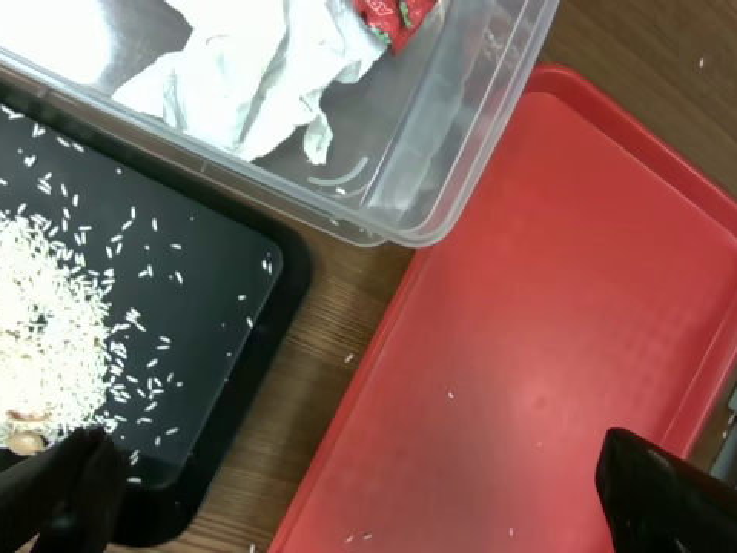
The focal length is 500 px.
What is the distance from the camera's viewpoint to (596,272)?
369 millimetres

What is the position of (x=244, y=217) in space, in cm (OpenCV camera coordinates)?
(-7.1, -3.4, 28.3)

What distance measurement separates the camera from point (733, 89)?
39.0cm

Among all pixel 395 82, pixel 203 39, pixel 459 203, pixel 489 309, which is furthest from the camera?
pixel 489 309

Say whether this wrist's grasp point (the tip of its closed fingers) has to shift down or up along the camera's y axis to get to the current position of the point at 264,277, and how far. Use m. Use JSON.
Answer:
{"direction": "up", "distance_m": 0.034}

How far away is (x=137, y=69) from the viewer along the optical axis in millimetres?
254

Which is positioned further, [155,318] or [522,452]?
[522,452]

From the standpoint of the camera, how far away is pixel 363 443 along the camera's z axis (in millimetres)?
328

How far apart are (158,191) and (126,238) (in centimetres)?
3.1

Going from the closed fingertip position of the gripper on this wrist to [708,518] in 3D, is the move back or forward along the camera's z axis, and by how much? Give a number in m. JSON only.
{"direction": "back", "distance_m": 0.029}

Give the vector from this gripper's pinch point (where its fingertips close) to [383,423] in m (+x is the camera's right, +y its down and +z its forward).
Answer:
(0.012, 0.063, 0.235)

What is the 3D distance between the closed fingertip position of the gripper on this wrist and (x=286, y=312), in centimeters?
20.8

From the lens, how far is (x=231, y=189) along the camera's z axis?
27.6cm

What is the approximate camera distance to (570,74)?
32.1 cm

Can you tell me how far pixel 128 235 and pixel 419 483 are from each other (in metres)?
0.25

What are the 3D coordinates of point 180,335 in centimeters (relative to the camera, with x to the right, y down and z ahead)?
(-10.7, 3.4, 28.2)

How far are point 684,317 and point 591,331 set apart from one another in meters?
0.09

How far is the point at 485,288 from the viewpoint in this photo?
34.1 cm

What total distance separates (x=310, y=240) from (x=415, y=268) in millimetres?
69

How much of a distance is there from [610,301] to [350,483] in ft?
0.76

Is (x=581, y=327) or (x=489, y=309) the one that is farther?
(x=581, y=327)

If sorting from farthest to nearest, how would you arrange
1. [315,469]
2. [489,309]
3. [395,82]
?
[489,309] → [315,469] → [395,82]

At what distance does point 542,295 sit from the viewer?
1.170 ft

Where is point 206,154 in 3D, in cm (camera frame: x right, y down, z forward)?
(-7.9, -5.9, 24.1)

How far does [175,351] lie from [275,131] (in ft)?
0.44

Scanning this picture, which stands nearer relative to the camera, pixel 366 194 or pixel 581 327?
pixel 366 194

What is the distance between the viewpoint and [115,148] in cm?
25.6
